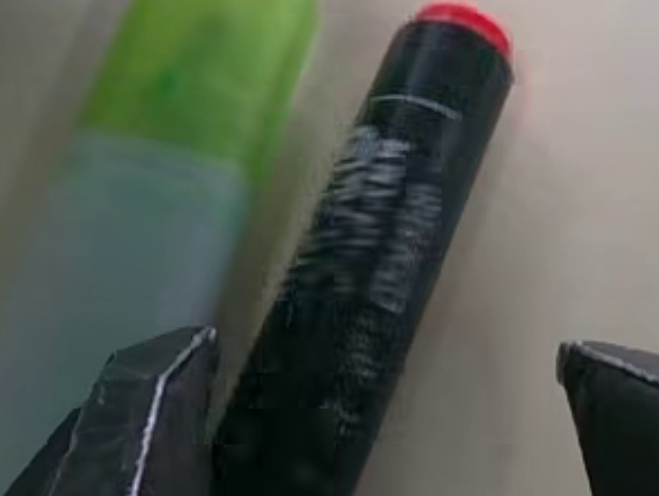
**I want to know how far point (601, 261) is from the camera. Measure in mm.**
It's about 127mm away.

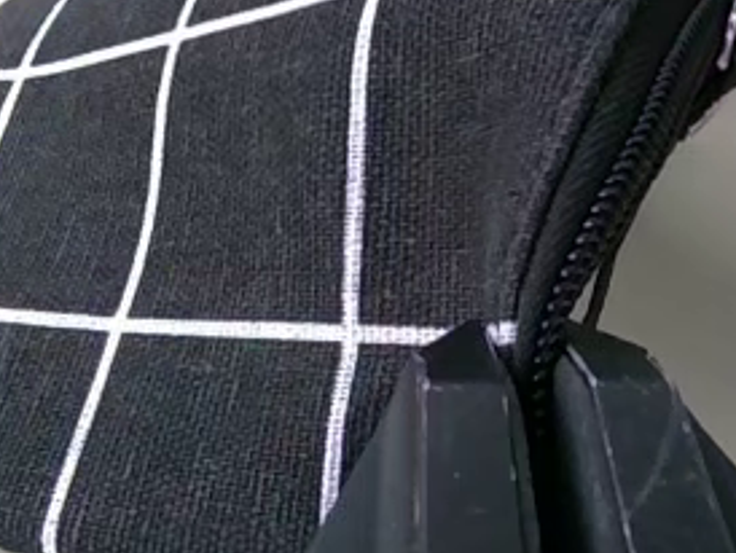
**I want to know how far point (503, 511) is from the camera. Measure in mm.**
It's about 69mm away.

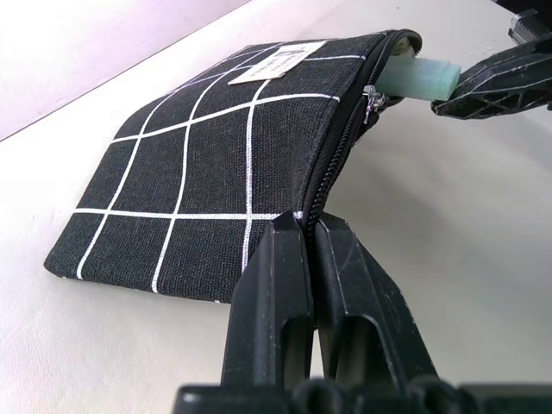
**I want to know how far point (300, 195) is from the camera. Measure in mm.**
It's about 98mm away.

